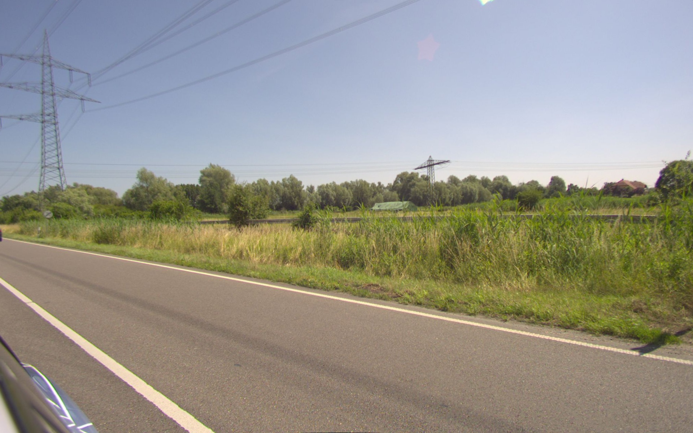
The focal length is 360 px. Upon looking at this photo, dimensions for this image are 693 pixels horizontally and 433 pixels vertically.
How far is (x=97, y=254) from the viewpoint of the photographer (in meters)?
16.4

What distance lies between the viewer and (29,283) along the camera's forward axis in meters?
8.77

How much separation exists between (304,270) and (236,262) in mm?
2369

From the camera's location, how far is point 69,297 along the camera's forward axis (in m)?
7.06

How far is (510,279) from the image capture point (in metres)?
7.32

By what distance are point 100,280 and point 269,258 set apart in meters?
4.90

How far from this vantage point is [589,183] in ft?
22.8

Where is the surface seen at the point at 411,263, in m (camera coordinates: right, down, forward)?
(1.78, 1.20, 9.10)

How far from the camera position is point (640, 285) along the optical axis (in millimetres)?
6076

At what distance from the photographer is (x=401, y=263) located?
895 centimetres

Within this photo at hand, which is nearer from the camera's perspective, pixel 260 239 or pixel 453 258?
pixel 453 258

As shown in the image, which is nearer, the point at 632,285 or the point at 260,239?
the point at 632,285

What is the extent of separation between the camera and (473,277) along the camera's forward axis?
7664 millimetres

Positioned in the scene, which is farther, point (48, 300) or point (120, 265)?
point (120, 265)

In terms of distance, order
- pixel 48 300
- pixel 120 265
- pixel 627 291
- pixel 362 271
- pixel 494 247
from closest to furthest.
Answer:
pixel 627 291
pixel 48 300
pixel 494 247
pixel 362 271
pixel 120 265

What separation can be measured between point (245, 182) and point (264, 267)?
19.0 metres

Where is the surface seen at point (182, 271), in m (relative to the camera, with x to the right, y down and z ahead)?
(-4.58, 1.59, 10.43)

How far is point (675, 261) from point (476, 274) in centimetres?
338

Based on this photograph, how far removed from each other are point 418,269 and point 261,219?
20638 millimetres

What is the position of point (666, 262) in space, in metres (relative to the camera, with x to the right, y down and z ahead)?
(5.56, 0.78, 6.15)

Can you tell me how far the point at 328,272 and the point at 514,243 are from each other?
439 centimetres

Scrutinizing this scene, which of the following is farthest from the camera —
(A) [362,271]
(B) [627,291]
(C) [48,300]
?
(A) [362,271]

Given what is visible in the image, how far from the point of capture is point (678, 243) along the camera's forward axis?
6.85 meters
